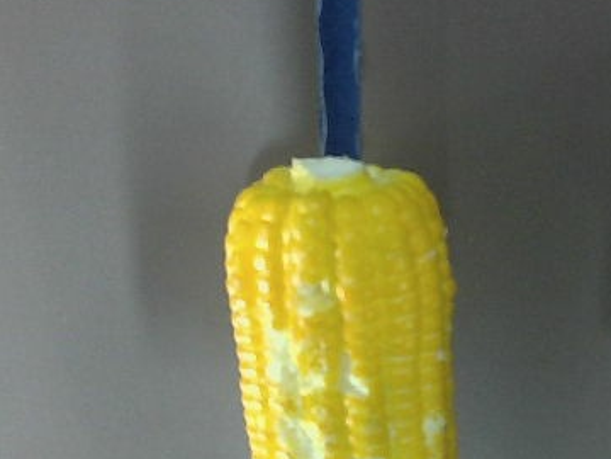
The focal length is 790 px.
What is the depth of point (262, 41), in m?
0.19
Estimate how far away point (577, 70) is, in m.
0.19
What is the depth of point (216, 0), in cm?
18.5
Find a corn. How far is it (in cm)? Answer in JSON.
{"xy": [338, 267], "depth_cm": 15.6}
